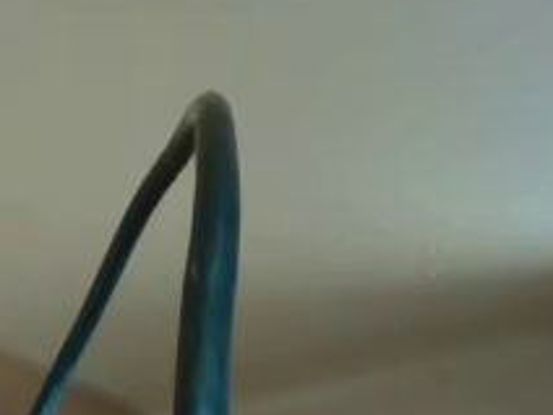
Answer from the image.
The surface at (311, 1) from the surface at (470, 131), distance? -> 20.2 cm
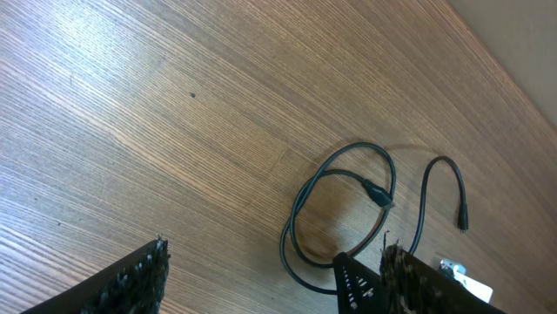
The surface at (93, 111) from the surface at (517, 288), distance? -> 69.0 cm
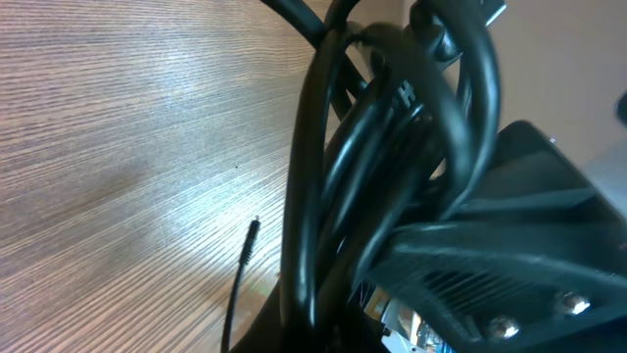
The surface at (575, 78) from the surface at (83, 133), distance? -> 81.4 cm
